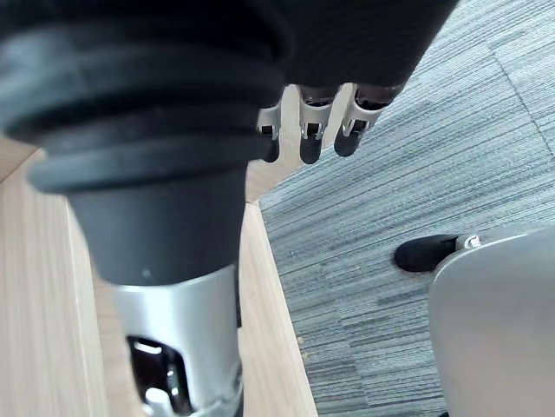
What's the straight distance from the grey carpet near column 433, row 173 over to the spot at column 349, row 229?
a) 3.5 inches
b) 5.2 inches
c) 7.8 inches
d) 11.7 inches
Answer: c
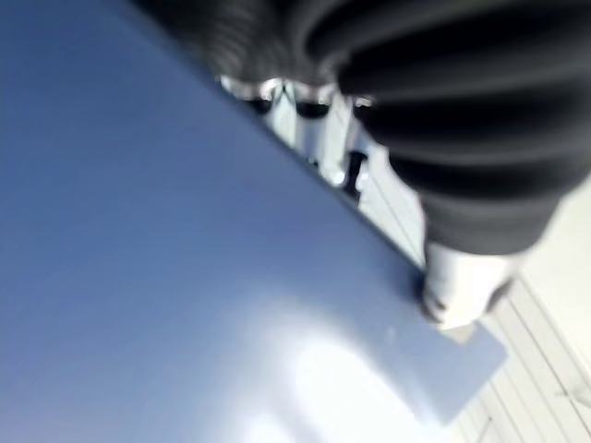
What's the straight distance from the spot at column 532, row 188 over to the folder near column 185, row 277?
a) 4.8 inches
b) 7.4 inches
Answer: a
